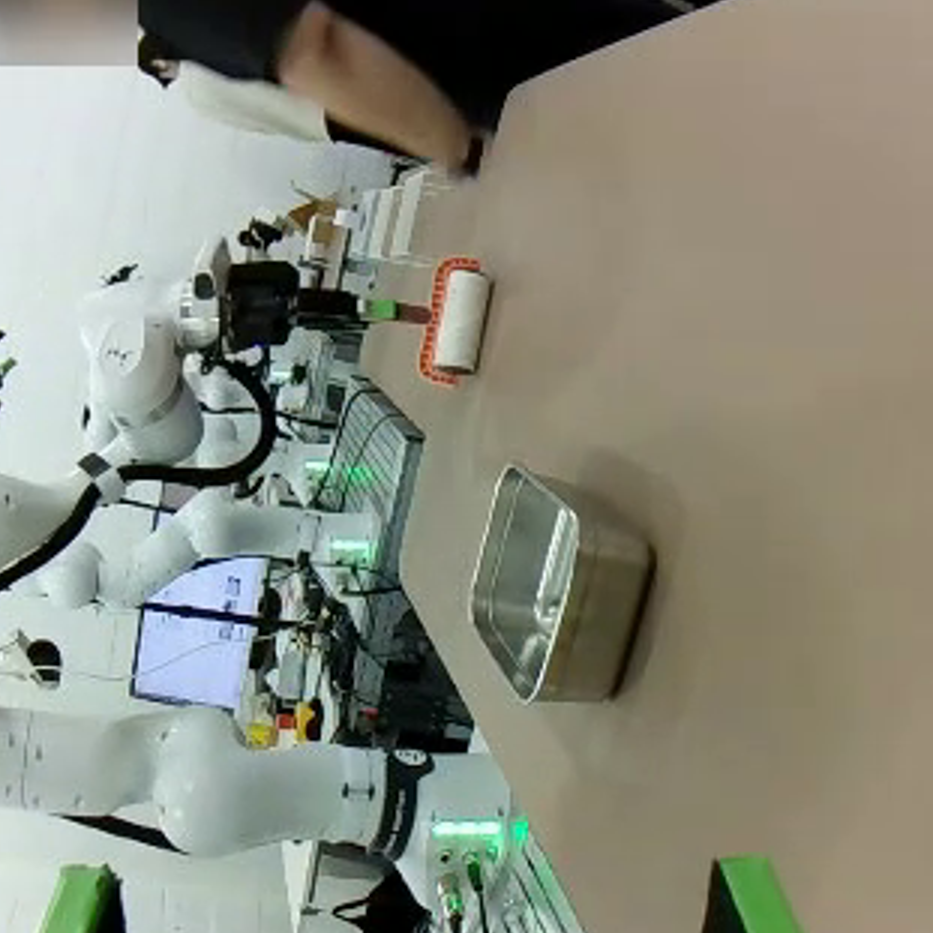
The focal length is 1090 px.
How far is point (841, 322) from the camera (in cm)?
48.8
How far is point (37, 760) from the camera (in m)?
1.096
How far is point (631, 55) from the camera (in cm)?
80.3
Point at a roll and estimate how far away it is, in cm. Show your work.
Location: (469, 289)
Edge pixels: (452, 371), (471, 271)
Apparent size = √((471 − 452)² + (371 − 271)²) = 102 px
Actual size ≈ 10.7 cm
Depth = focal length × actual size / apparent size = 1090 × 10.7 / 102 = 114.3 cm
